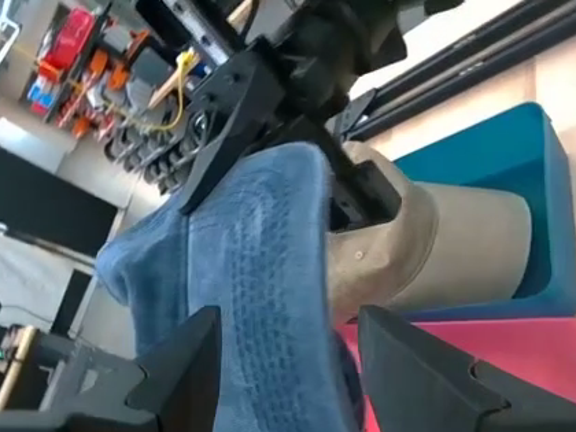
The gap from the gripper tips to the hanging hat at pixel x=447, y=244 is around 287 millimeters.
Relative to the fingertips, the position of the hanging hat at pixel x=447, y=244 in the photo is higher.
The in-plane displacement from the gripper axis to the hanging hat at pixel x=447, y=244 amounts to 146 millimeters right and 61 millimeters down.
